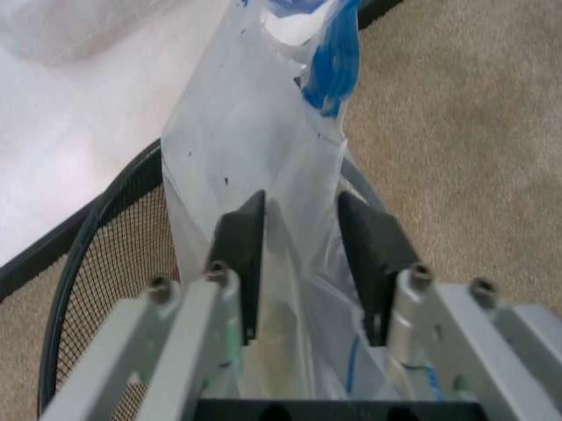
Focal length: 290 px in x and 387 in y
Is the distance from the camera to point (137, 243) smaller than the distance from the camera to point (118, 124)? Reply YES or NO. NO
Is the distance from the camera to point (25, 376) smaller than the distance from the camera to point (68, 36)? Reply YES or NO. NO
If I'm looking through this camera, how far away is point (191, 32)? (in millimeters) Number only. 349
